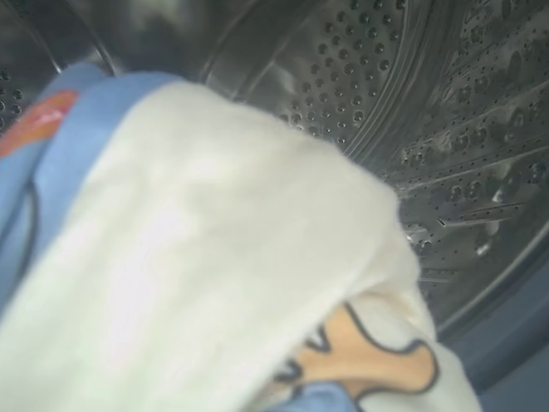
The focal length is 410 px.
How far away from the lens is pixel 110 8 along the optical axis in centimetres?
34.5

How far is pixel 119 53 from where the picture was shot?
1.181ft

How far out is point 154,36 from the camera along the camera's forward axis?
363 mm

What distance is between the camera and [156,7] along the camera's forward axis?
0.352 meters

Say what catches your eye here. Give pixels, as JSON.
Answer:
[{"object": "clothes", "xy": [154, 283]}]

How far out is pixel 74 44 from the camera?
0.352 metres

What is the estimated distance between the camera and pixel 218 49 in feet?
1.271

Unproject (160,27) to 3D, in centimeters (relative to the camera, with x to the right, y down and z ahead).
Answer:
(-10.1, -15.9, 36.1)

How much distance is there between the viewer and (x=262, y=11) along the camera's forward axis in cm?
38.1

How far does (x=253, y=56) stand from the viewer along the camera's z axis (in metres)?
0.398
